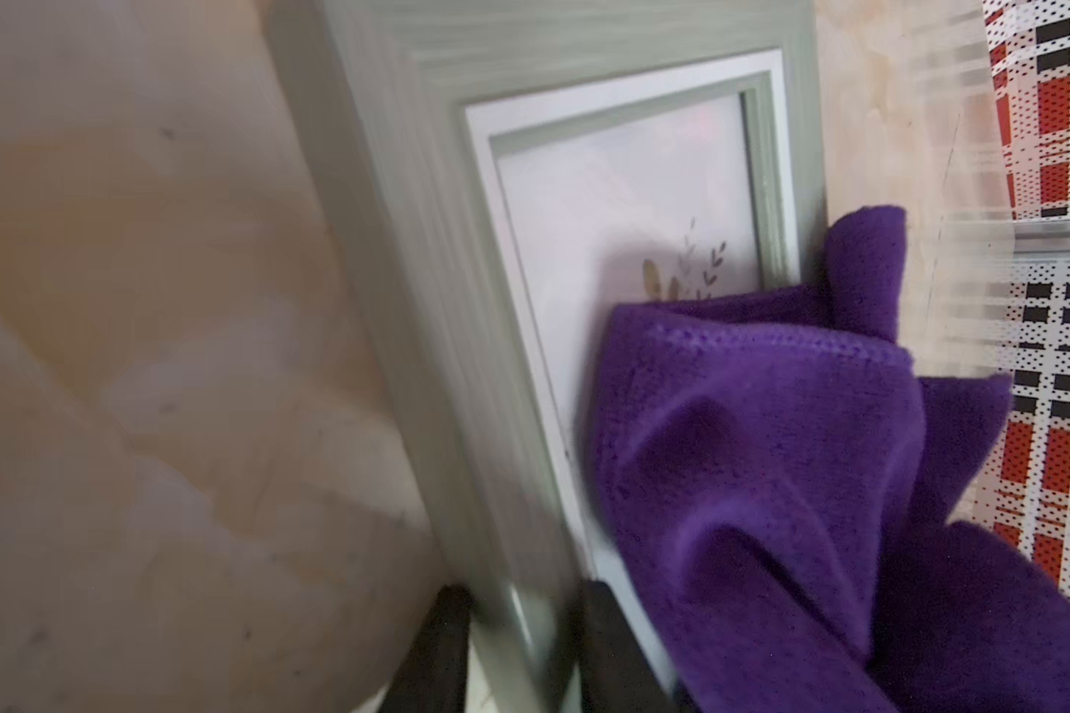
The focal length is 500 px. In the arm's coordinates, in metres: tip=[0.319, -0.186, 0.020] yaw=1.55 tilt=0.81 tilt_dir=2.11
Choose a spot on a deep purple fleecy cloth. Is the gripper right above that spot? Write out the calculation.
Deep purple fleecy cloth: at (720, 428)
Where the gripper would land: (516, 609)
Error right in the picture: about 0.040 m
Error up in the picture: about 0.030 m
Picture right, in the arm's axes = (cos(yaw), sin(yaw)) = (cos(1.55), sin(1.55)) = (0.021, 1.000)
Picture up, in the arm's axes = (-sin(yaw), cos(yaw)) = (-1.000, 0.021)
Move = error right * picture right + error up * picture up = 0.040 * (0.021, 1.000) + 0.030 * (-1.000, 0.021) = (-0.029, 0.041) m
Target = tip + move = (0.319, -0.186) + (-0.029, 0.041) = (0.290, -0.145) m
Length of the move = sqrt((-0.029)^2 + 0.041^2) = 0.050 m
Lined up (within 0.02 m)? 0.050 >= 0.02, so no
